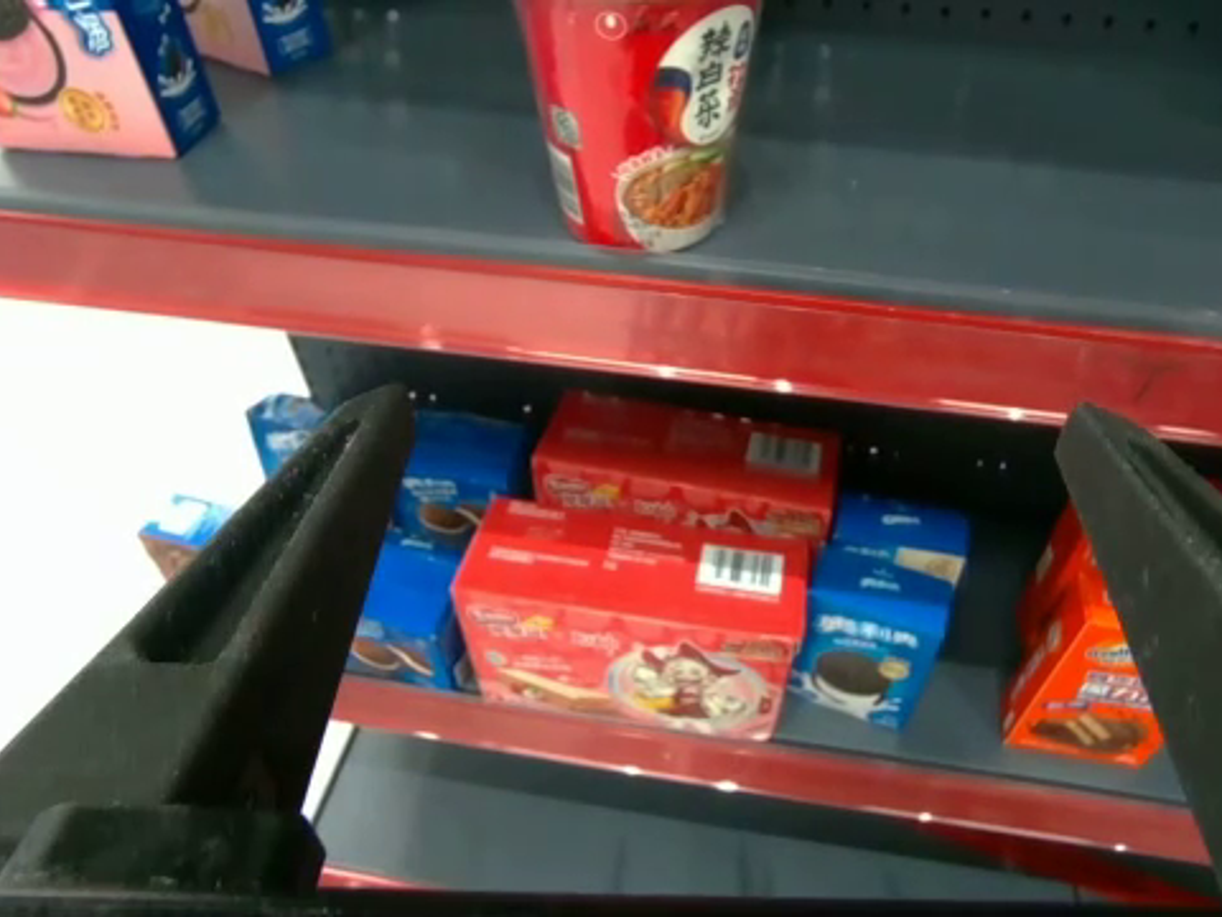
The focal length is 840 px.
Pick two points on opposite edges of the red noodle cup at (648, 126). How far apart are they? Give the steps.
Real size ≈ 7.2 cm
Opposite edges: (543, 126), (734, 126)
Size in pixels = 734 - 543 = 191 px
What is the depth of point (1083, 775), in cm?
64.2
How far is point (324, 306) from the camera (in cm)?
36.6
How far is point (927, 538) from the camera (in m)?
0.608
